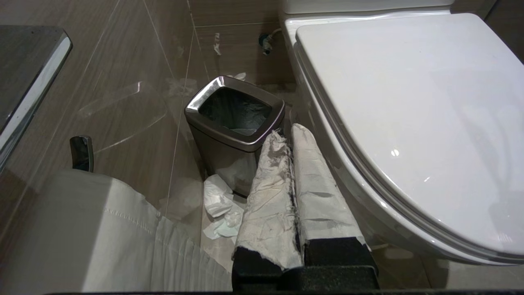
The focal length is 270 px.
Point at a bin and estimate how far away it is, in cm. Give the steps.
Location: (233, 112)
Edge pixels: (207, 171), (249, 83)
Span in pixels = √((249 − 207)² + (171 − 83)²) = 98 px
Actual span ≈ 27.7 cm
Depth = focal length × actual span ÷ span in pixels = 270 × 27.7 ÷ 98 = 76.3 cm
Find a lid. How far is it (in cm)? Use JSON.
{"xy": [417, 76], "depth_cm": 45.2}
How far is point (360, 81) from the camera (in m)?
0.450
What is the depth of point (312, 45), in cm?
50.8
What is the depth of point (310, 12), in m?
0.601
